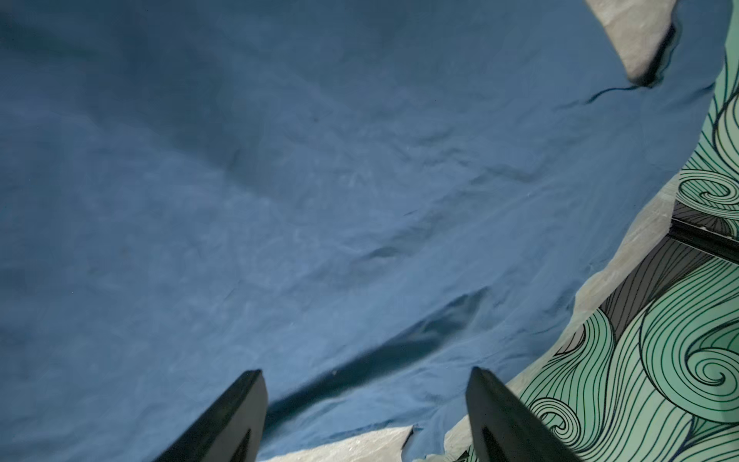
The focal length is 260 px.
Input: What is the forward (approach-axis) distance from the jaw tips to the cloth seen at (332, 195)?
a) 0.13 metres b) 0.06 metres c) 0.04 metres d) 0.09 metres
Output: d) 0.09 metres
Input: In order to align with the cloth, should the arm translate left or right?
a) left b) right
Output: a) left
